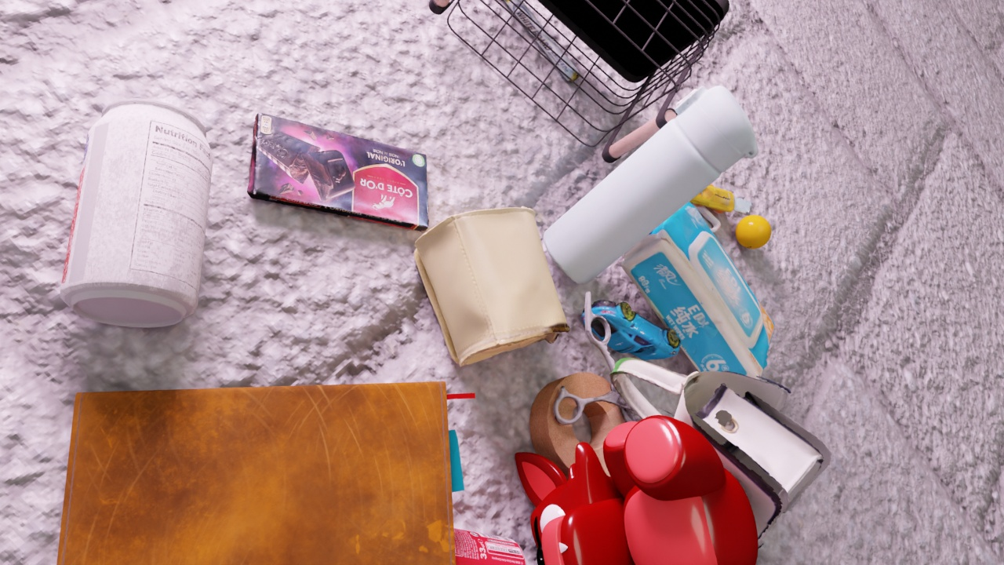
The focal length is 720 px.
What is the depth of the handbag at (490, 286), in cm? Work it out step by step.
Edges: (467, 212), (509, 351)
Physical size across the view ~ 12.3 cm
Size in the image = sqrt((509 - 467)**2 + (351 - 212)**2) = 145 px
Depth = focal length * physical size / size in the image = 720 * 12.3 / 145 = 61.1 cm
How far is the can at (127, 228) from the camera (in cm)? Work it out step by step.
Edges: (160, 103), (124, 326)
Physical size across the view ~ 14.9 cm
Size in the image = sqrt((160 - 124)**2 + (326 - 103)**2) = 226 px
Depth = focal length * physical size / size in the image = 720 * 14.9 / 226 = 47.5 cm
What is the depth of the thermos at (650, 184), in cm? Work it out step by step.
Edges: (549, 255), (742, 108)
Physical size across the view ~ 21.8 cm
Size in the image = sqrt((742 - 549)**2 + (255 - 108)**2) = 243 px
Depth = focal length * physical size / size in the image = 720 * 21.8 / 243 = 64.6 cm
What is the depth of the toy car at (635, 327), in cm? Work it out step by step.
Edges: (591, 304), (676, 355)
Physical size across the view ~ 9.6 cm
Size in the image = sqrt((676 - 591)**2 + (355 - 304)**2) = 99 px
Depth = focal length * physical size / size in the image = 720 * 9.6 / 99 = 69.8 cm
